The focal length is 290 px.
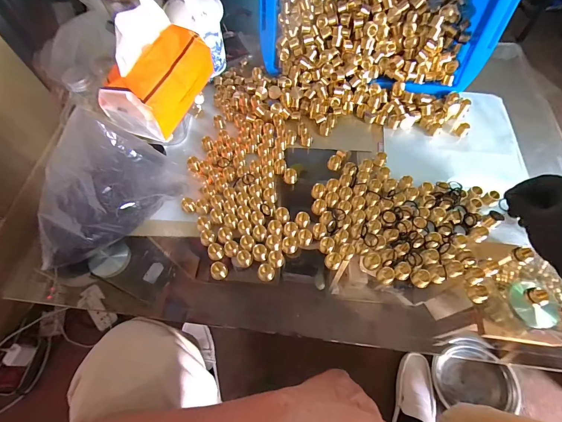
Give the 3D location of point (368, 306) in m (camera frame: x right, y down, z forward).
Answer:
(0.242, 0.263, 0.815)

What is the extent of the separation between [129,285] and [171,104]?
688 mm

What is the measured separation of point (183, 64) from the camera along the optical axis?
1.278 feet

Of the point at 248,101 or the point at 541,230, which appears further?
the point at 248,101

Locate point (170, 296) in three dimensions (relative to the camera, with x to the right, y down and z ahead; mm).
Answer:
(-325, 251, 845)

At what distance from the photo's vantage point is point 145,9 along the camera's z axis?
0.352 m

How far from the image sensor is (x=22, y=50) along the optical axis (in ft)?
3.184

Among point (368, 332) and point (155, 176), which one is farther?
point (368, 332)

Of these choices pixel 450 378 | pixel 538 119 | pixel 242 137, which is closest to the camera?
pixel 242 137

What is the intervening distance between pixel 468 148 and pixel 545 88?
109.3cm

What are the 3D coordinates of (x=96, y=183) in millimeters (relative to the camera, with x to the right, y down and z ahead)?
(-194, -29, 298)

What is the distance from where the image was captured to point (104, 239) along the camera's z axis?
0.366 meters

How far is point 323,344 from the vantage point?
2.696 ft

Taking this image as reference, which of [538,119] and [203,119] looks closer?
[203,119]

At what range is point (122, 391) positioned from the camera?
0.923ft

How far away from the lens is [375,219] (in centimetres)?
40.4

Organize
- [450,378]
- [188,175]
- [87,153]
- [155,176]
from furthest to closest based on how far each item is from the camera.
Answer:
1. [450,378]
2. [188,175]
3. [155,176]
4. [87,153]

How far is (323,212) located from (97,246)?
0.986 ft

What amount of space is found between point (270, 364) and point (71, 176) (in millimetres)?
704

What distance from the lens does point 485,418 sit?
45.3 centimetres

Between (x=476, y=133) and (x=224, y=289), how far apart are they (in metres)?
0.734

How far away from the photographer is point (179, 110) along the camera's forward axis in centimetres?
39.8

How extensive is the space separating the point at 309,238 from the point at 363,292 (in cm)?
50.5
